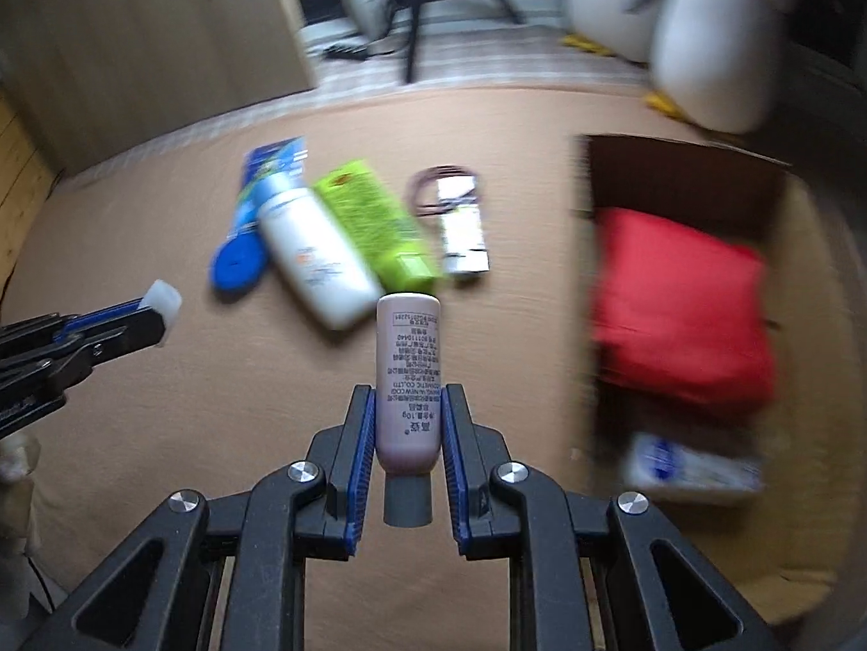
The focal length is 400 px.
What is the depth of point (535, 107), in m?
0.313
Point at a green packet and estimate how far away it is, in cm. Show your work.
Location: (371, 216)
Endpoints: (357, 248), (407, 212)
Size in the image = √((407 - 357)² + (248 - 212)²) = 62 px
Real size ≈ 4.3 cm
Distance from the camera = focal length · real size / size in the image = 400 · 4.3 / 62 = 27.7 cm
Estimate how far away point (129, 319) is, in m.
0.159
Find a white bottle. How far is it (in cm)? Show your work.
Location: (307, 241)
Endpoints: (282, 270), (339, 228)
Size in the image = √((339 - 282)² + (270 - 228)²) = 71 px
Real size ≈ 4.8 cm
Distance from the camera = focal length · real size / size in the image = 400 · 4.8 / 71 = 27.0 cm
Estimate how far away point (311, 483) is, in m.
0.076
